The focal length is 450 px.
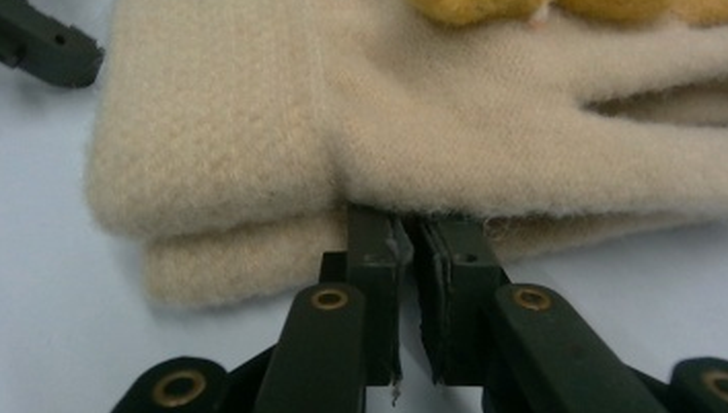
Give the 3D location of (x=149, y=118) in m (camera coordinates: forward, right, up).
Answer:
(0.084, -0.040, 0.017)

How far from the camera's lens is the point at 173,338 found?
0.110 m

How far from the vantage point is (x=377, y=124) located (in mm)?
83

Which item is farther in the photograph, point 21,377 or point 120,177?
point 21,377

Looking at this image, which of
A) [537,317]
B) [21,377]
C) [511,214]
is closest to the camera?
[537,317]

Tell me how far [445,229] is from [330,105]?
3.1cm

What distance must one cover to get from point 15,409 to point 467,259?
0.361 ft

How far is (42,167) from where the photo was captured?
0.448ft

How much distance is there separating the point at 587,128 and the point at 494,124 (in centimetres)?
1.7

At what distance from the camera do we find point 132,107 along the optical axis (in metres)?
0.086

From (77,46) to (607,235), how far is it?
6.01 inches

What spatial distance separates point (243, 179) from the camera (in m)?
0.082

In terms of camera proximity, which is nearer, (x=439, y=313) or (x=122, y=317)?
(x=439, y=313)

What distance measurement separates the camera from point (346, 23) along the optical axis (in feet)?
0.316

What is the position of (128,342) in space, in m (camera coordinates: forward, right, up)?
(0.111, -0.058, -0.034)

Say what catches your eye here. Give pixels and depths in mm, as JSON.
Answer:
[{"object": "cream gloves", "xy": [424, 111], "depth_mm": 85}]

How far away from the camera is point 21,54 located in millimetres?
130

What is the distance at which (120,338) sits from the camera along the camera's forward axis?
0.365ft
